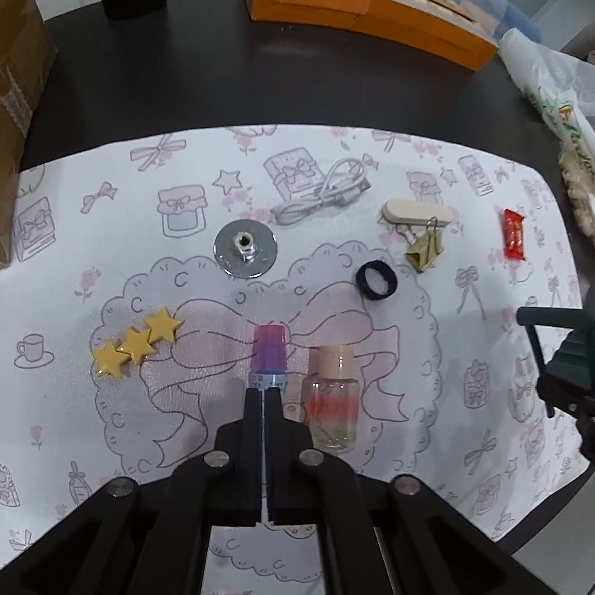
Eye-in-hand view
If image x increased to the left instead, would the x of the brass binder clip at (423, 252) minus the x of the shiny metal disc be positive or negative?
Negative
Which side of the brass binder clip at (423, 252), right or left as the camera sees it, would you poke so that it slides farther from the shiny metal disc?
Left
